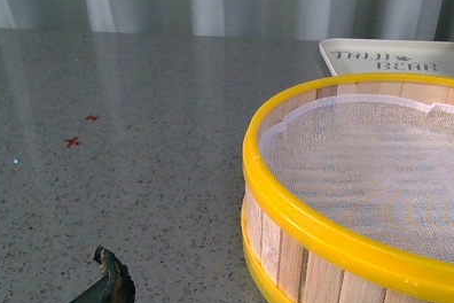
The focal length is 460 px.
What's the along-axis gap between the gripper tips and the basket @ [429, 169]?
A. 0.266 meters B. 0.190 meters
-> B.
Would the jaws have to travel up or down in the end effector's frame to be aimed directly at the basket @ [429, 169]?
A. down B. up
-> A.
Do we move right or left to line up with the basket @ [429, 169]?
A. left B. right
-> B.
